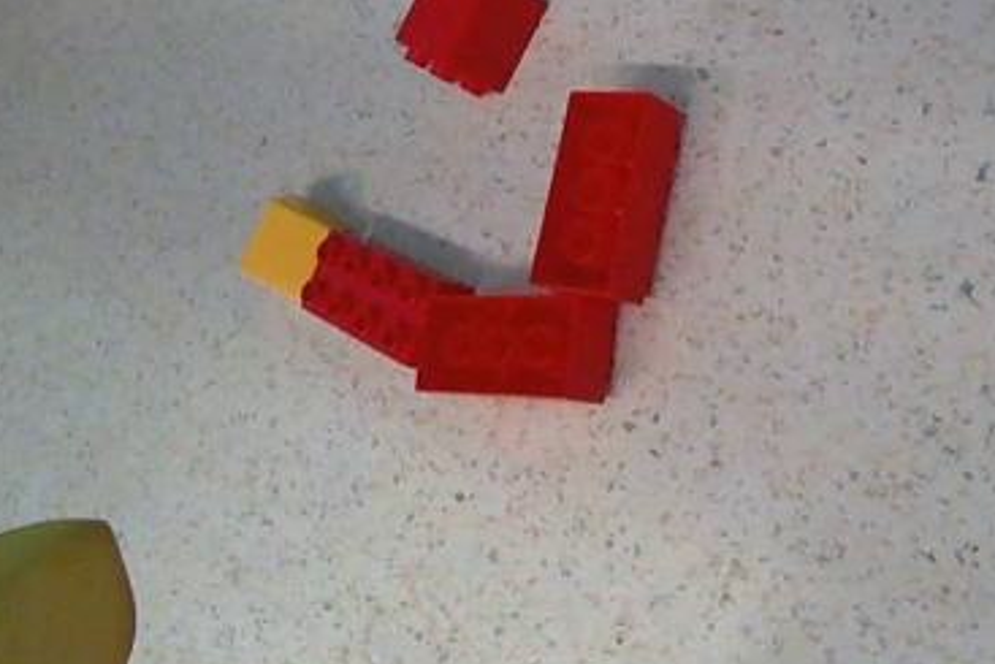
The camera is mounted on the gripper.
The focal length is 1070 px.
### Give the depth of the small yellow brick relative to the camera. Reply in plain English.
About 40 centimetres.

